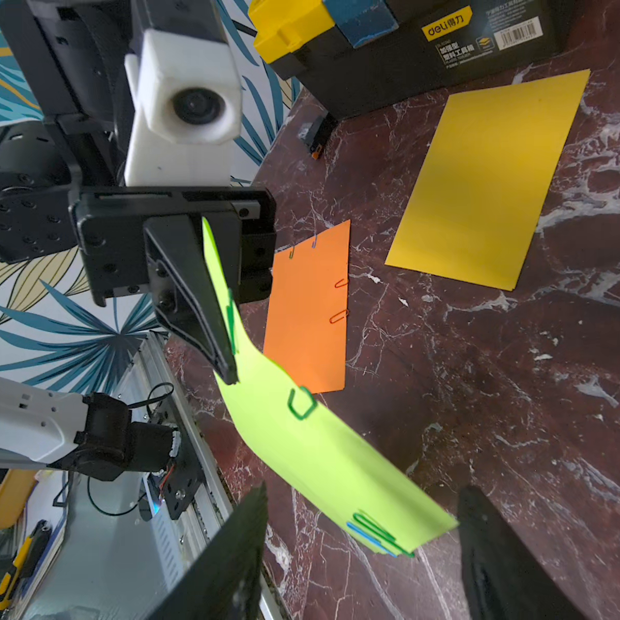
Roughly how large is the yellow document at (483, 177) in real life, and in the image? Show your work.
Real span ≈ 20.7 cm
Edge pixels: (449, 277), (516, 84)
Span in pixels = √((516 − 449)² + (277 − 84)²) = 204 px
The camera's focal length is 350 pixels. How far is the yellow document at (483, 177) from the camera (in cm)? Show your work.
Depth = focal length × real span / span in pixels = 350 × 20.7 / 204 = 35.5 cm
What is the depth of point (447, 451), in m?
0.291
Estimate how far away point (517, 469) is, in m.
0.255
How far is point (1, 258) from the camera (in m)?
0.229
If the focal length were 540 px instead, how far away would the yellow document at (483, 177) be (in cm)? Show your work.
Depth = focal length × real span / span in pixels = 540 × 20.7 / 204 = 54.8 cm
